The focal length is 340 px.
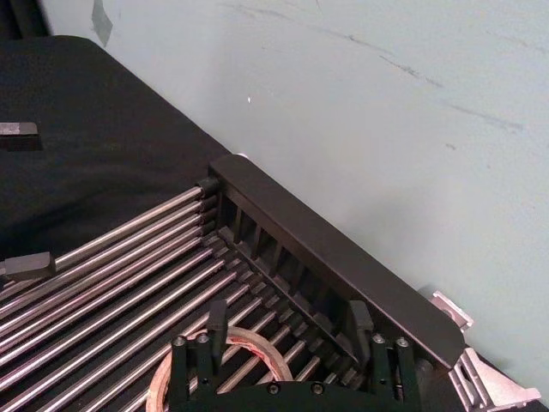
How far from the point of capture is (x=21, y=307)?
0.206 m

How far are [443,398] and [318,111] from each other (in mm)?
263

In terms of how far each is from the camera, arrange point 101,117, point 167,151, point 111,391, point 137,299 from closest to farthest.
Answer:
point 111,391
point 137,299
point 167,151
point 101,117

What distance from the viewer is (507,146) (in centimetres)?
22.0

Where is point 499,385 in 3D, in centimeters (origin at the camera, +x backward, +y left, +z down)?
(-24.0, -16.0, 12.5)

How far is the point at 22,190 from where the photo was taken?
0.338 metres

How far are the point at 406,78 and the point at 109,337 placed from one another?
0.287m

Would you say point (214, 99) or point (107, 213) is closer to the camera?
point (107, 213)

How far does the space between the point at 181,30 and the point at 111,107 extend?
0.480ft

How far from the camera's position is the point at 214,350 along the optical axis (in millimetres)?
153

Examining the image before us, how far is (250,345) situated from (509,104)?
234mm

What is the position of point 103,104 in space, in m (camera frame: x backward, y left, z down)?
(-0.466, 0.241, -0.149)

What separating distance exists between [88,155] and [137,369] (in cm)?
26.5

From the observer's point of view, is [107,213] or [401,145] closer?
[401,145]

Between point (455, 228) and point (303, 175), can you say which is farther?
point (303, 175)

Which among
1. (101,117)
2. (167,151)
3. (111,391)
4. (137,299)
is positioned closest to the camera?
(111,391)

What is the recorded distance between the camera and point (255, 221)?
0.858ft

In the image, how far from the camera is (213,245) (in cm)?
30.7

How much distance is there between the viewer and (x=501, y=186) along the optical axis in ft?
0.762

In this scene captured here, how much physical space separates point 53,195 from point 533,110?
40.9cm

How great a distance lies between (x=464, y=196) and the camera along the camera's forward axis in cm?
25.3

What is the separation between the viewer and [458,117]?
0.766ft

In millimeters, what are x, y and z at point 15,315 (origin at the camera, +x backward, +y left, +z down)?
(-209, 163, 65)
